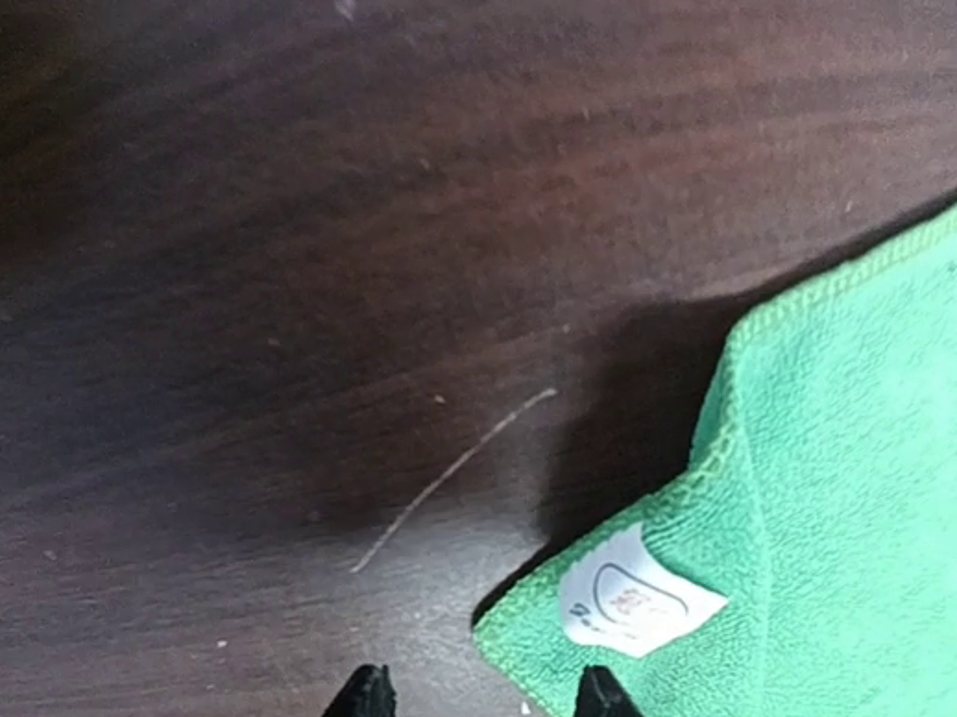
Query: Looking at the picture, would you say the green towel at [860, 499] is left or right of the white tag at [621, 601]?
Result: right
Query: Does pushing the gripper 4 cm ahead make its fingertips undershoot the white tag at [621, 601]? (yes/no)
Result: no
